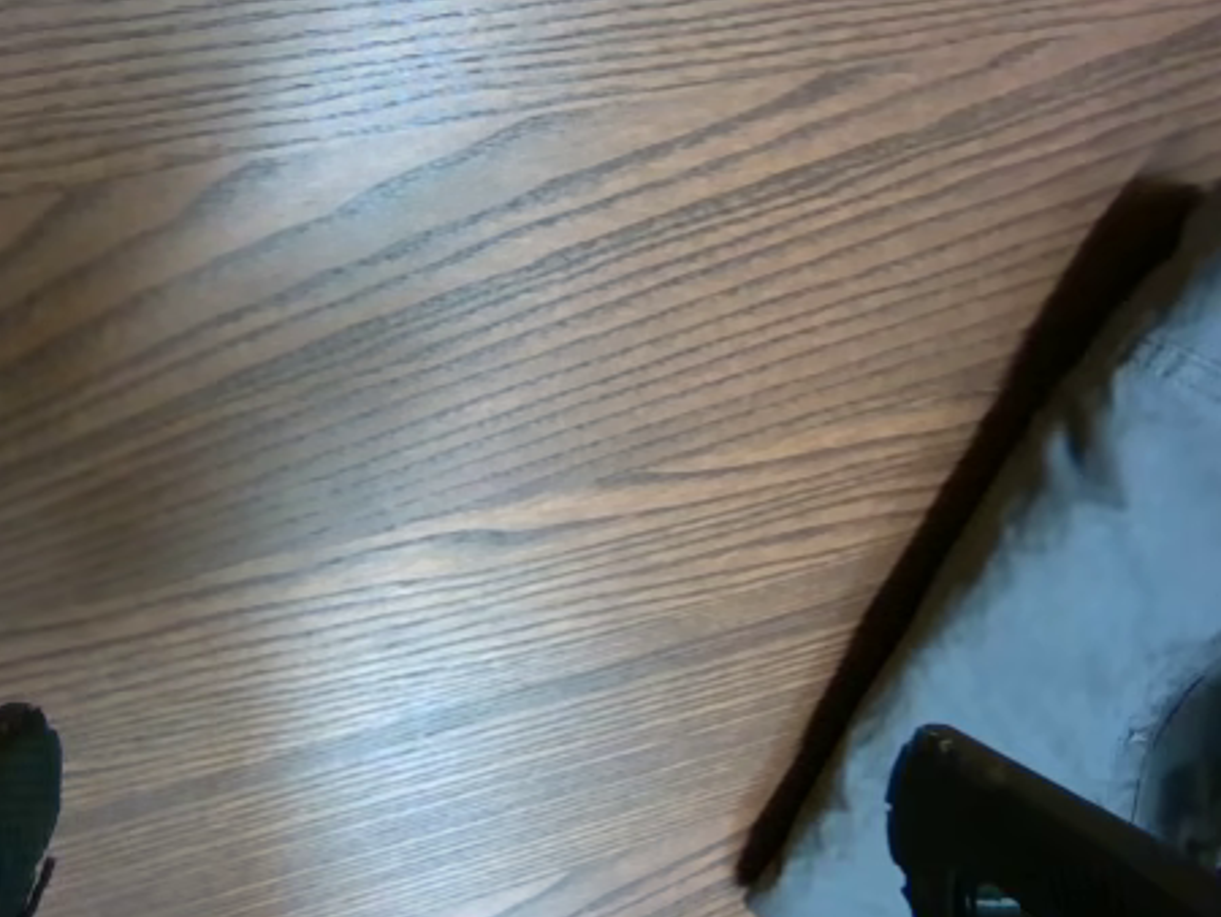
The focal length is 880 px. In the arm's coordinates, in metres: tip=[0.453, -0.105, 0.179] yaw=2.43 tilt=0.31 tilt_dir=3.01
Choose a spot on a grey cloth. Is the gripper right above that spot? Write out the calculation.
Grey cloth: pixel (1124, 644)
Where the gripper would land: (321, 381)
Offset right in the picture ≈ 0.296 m
Offset up in the picture ≈ -0.108 m
Picture right, in the arm's axes = (cos(yaw), sin(yaw)) = (cos(2.43), sin(2.43)) = (-0.757, 0.653)
Picture up, in the arm's axes = (-sin(yaw), cos(yaw)) = (-0.653, -0.757)
Move = offset right × picture right + offset up × picture up = 0.296 × (-0.757, 0.653) + (-0.108) × (-0.653, -0.757) = (-0.154, 0.275) m
New position = tip + move = (0.453, -0.105) + (-0.154, 0.275) = (0.299, 0.170) m
Length of the move = √((-0.154)² + 0.275²) = 0.315 m
Lined up (within 0.02 m)? 0.315 ≥ 0.02, so no
